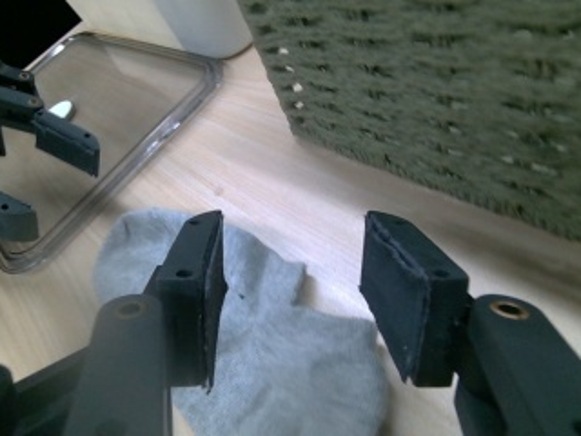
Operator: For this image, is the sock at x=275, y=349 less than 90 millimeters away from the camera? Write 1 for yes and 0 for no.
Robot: 0
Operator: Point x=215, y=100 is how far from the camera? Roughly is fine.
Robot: 269 millimeters
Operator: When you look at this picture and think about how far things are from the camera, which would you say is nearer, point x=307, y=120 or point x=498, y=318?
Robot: Point x=498, y=318
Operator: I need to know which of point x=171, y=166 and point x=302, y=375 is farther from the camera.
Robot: Point x=171, y=166
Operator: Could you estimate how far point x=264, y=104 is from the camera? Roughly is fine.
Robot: 249 millimeters
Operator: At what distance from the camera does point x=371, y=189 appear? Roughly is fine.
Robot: 185 millimeters
